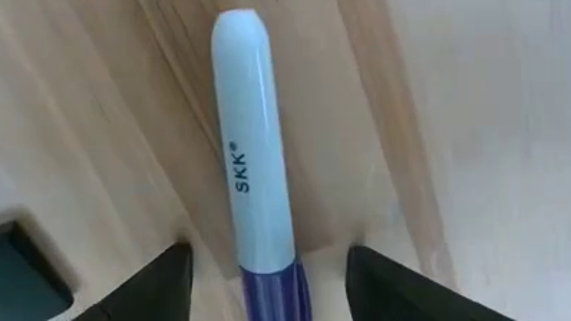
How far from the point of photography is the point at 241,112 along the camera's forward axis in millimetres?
75

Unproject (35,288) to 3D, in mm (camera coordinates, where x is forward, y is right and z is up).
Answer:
(86, -50, -26)

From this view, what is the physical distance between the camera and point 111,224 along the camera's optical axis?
0.086 meters

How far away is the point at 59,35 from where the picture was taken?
7.1 cm

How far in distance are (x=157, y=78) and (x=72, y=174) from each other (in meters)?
0.025

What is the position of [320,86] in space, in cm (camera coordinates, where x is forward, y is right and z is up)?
(8.0, 0.6, 1.2)

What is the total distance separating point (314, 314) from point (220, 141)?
4.6cm

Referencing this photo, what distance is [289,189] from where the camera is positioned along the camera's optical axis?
0.288 ft

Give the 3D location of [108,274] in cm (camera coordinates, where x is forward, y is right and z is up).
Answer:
(9.1, -3.7, -2.4)

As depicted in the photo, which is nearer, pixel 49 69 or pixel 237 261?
pixel 49 69

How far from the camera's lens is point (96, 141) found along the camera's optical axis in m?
0.079

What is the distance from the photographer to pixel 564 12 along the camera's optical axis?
0.080m

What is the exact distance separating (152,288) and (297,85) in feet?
0.139

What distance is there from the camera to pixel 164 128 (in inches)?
3.13

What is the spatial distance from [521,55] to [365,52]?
2.6 centimetres

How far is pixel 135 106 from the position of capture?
0.253ft

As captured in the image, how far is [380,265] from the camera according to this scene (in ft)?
0.303

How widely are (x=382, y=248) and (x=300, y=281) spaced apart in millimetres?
18

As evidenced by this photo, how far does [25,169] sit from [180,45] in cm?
3.7
